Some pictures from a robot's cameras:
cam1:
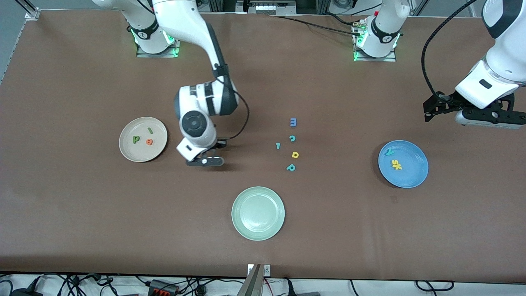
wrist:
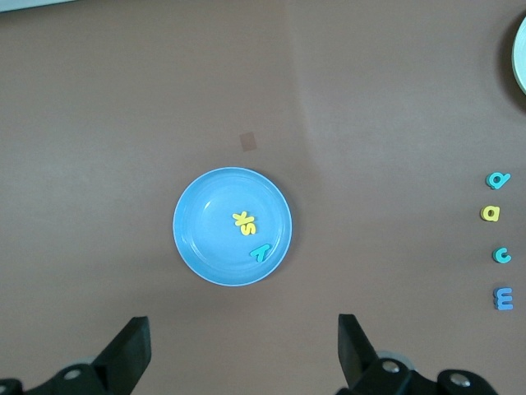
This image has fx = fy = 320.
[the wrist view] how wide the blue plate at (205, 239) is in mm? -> Approx. 199 millimetres.
